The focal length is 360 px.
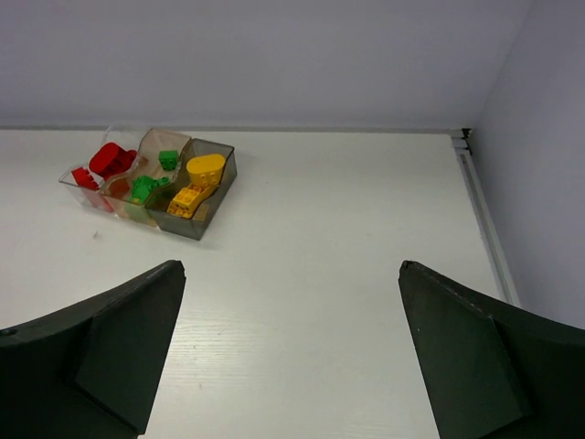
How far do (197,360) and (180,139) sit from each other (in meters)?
0.370

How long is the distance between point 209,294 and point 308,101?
40.3 cm

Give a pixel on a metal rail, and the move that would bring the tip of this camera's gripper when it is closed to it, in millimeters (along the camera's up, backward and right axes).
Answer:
[480, 215], offset (25, -441, 315)

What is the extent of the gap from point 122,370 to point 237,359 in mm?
386

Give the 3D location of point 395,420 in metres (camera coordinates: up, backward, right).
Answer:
(-0.233, -0.411, 0.122)

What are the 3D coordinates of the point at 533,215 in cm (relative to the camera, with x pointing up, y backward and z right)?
(0.4, -50.4, 34.5)

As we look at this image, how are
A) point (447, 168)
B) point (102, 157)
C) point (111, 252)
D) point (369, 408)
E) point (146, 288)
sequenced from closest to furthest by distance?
1. point (146, 288)
2. point (369, 408)
3. point (111, 252)
4. point (102, 157)
5. point (447, 168)

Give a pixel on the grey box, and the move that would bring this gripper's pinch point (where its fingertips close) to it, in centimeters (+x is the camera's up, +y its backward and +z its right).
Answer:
(189, 226), offset (0.8, -39.5, -15.0)

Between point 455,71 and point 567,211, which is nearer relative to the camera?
point 567,211

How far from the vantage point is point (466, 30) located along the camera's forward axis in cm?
56.0

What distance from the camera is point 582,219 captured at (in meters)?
0.414

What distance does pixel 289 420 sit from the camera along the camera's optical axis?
16.37 inches

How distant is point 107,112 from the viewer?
73.7 cm

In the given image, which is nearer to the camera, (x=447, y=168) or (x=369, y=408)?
(x=369, y=408)

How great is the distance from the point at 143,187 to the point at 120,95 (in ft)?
0.813

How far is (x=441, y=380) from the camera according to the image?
0.106 meters

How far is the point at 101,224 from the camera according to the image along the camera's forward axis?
1.943 feet

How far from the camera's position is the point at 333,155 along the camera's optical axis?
0.670 meters

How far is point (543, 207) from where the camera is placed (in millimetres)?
485
